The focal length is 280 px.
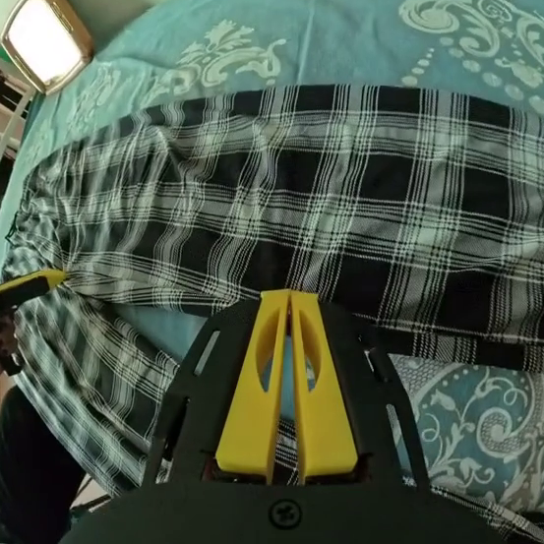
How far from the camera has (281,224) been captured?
0.20 meters

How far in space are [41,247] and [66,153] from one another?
0.610 feet

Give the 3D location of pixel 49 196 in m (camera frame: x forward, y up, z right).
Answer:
(0.431, 0.159, -0.431)

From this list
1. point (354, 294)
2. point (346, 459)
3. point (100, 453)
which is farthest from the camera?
point (100, 453)

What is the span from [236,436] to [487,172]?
0.667 ft

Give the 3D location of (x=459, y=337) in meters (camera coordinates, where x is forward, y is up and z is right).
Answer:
(0.135, -0.036, 0.109)

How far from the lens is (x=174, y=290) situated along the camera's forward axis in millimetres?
225

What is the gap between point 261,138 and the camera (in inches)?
8.96

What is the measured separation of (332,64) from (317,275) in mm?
200

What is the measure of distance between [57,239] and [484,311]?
0.53 meters

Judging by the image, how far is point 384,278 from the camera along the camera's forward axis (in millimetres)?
161

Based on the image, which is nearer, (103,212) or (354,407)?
(354,407)

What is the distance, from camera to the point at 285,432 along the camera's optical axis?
0.527 feet

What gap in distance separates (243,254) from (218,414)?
0.488ft

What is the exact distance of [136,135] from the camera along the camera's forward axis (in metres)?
0.32

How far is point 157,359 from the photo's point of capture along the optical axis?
0.22 meters

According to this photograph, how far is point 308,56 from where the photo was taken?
0.23 m

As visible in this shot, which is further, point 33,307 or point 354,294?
point 33,307

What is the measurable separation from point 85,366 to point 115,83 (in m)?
0.49

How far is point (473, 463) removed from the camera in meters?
0.11

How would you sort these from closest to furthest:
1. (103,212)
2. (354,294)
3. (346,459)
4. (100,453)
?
(346,459) → (354,294) → (100,453) → (103,212)

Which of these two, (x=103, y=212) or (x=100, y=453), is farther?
(x=103, y=212)

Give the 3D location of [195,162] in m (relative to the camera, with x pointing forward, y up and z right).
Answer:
(0.256, 0.107, -0.074)
